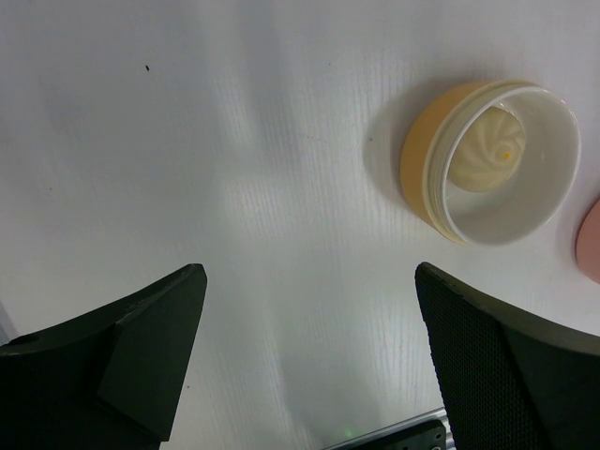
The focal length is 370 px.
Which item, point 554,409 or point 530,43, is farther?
point 530,43

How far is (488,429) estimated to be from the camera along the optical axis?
88 mm

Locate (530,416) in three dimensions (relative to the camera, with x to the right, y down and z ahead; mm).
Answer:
(44, 38, 71)

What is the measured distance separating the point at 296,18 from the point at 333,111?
6.1 centimetres

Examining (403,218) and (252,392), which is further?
(252,392)

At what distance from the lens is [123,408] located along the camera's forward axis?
0.087 metres

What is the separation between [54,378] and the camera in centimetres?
6.4

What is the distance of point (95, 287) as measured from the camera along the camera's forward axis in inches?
9.82

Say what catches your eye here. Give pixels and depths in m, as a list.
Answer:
- pale cream ball [483, 153]: 0.236 m

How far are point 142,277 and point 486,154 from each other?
0.246 metres

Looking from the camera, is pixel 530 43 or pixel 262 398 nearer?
pixel 530 43

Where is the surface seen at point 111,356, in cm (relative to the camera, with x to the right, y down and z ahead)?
(-4.4, 2.9, 8.2)

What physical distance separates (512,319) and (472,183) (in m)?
0.182

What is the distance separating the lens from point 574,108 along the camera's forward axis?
0.300 metres

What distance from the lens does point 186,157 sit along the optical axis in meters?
0.235

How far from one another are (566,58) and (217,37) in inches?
10.42

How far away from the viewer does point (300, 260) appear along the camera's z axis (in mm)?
284

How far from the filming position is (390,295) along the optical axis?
32.0 centimetres
